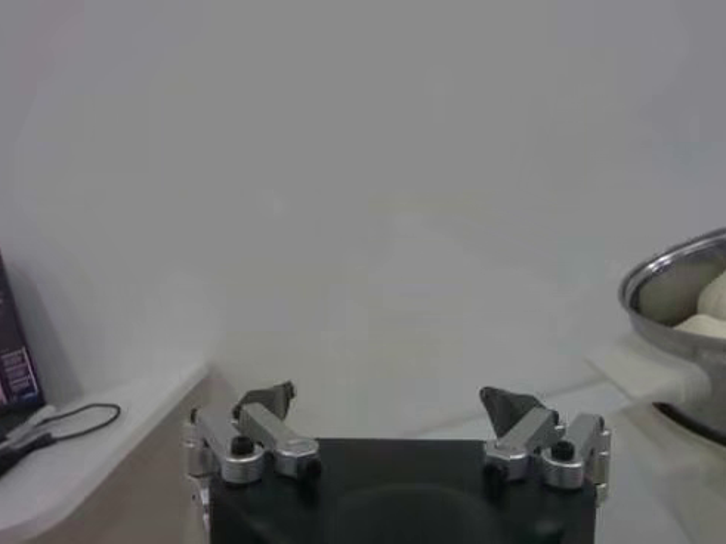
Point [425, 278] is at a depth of 69 centimetres.
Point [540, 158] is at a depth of 64 centimetres.
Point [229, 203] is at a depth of 70 centimetres.
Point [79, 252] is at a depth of 73 centimetres.
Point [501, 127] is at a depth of 64 centimetres.
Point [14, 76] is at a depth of 70 centimetres.
